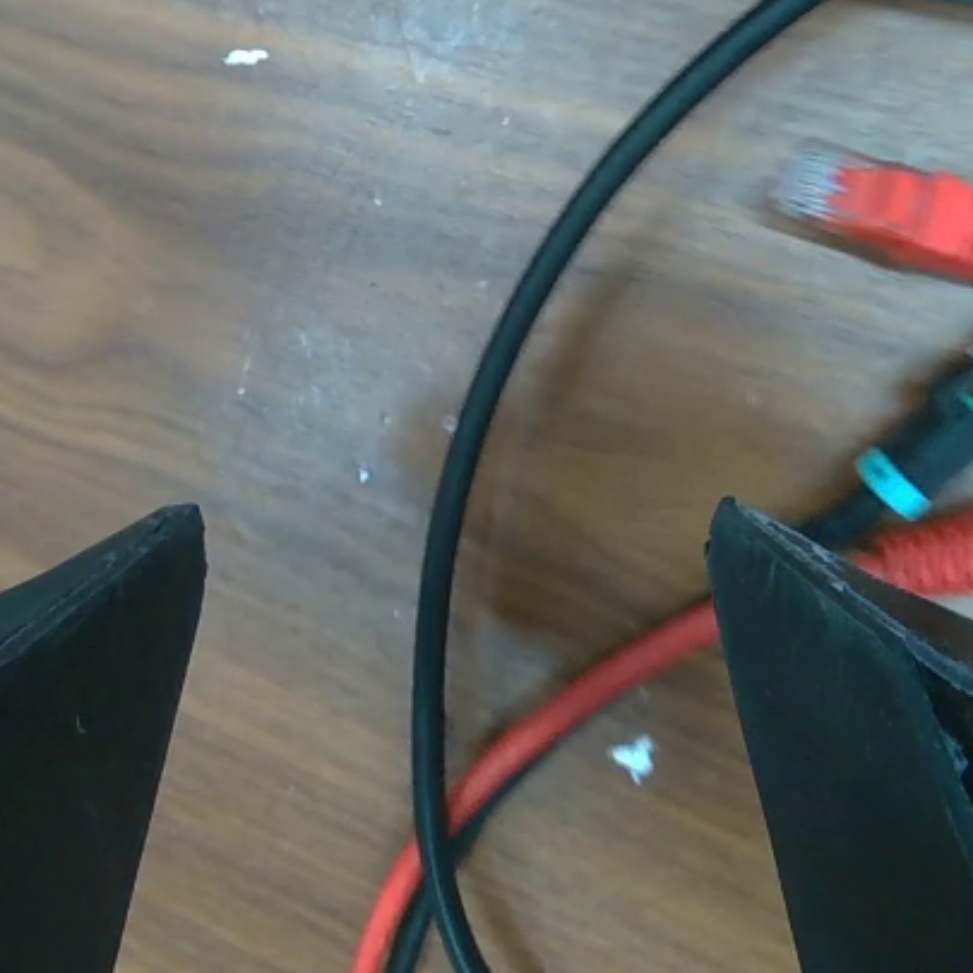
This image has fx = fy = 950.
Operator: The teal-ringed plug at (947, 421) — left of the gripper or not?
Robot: no
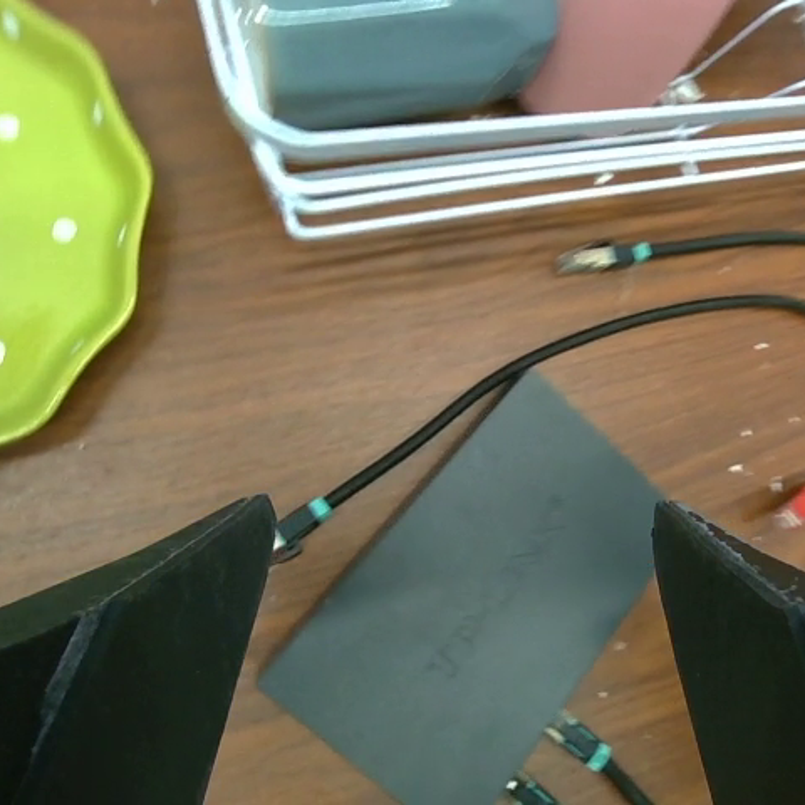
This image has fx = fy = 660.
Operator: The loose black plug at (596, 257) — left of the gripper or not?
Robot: no
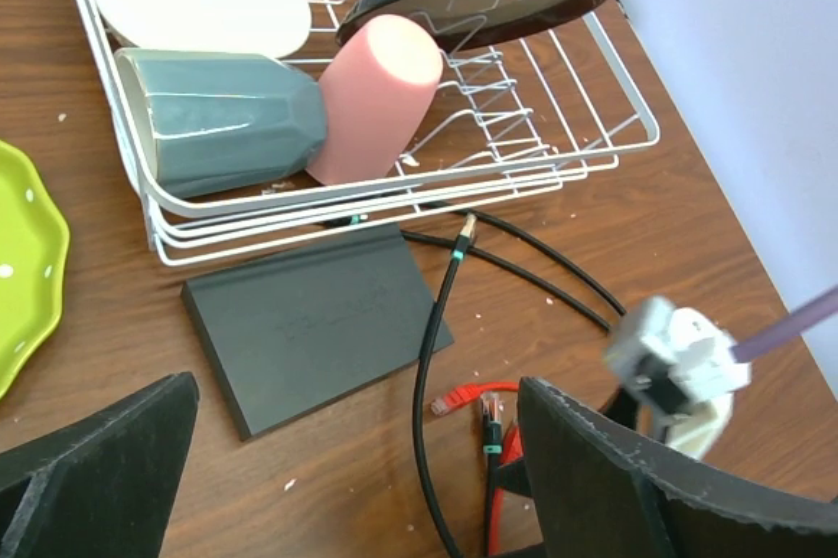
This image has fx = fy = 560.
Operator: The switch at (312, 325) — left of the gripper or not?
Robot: yes
